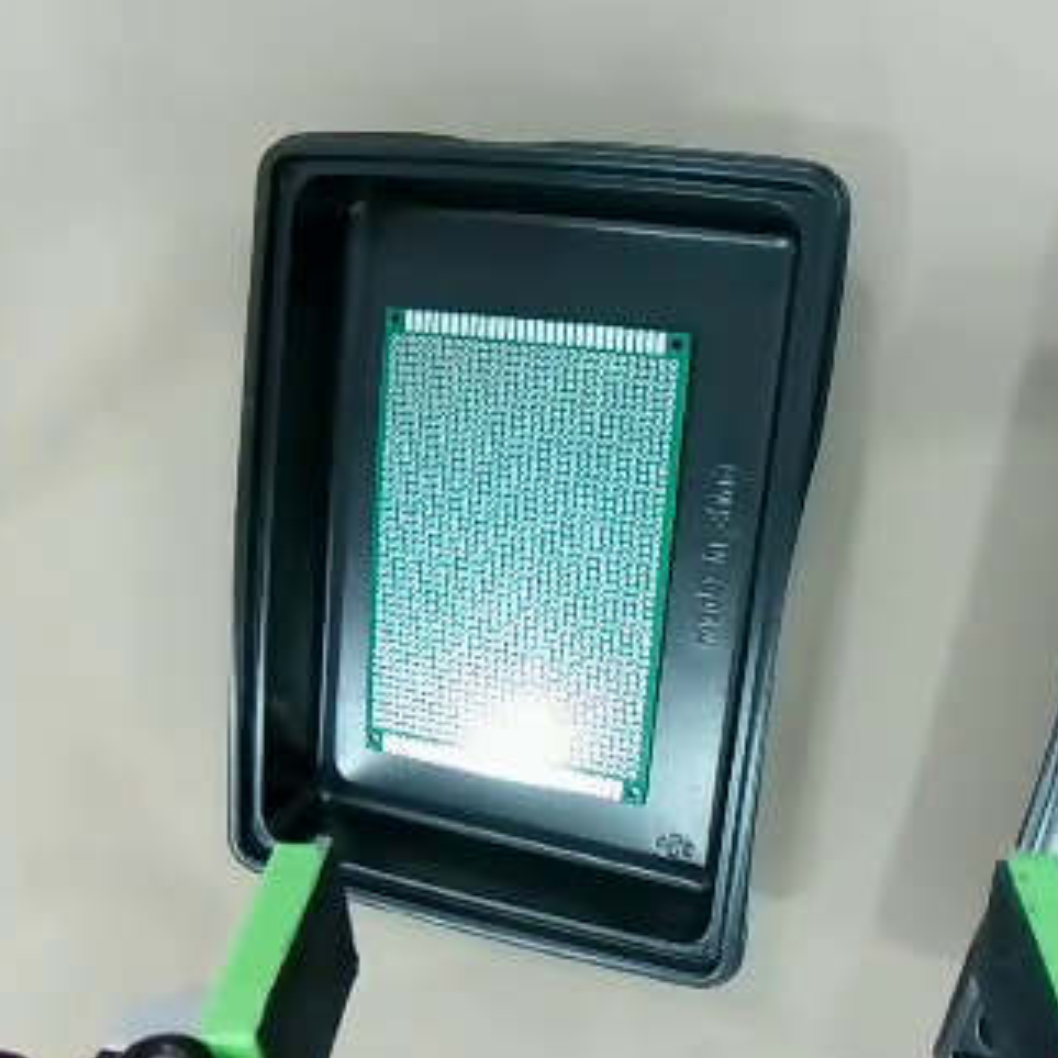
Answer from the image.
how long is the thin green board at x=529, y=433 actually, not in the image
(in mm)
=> Approximately 119 millimeters
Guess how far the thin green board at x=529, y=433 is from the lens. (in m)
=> Approximately 0.289 meters
